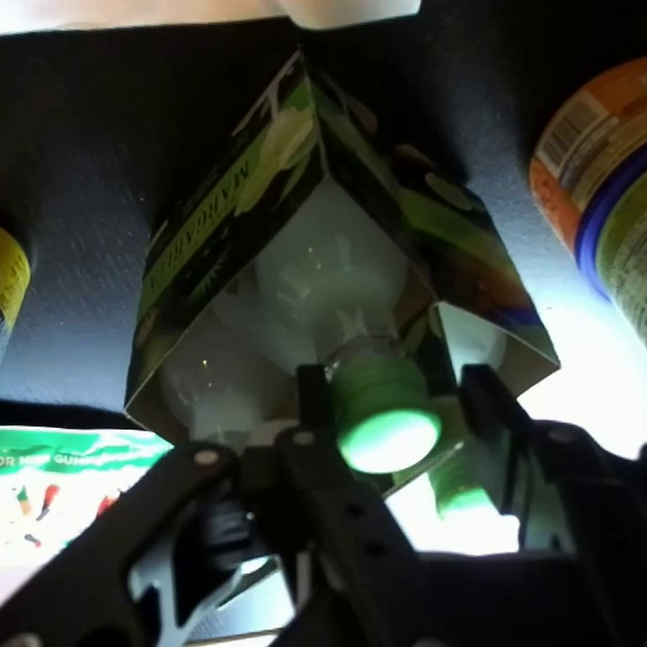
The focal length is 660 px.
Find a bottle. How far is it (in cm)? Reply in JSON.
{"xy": [330, 263], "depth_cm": 18.6}
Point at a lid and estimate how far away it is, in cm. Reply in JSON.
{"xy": [385, 416], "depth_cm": 15.2}
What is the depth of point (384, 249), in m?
0.186
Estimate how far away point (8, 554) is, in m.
0.442
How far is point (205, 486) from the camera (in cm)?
11.1
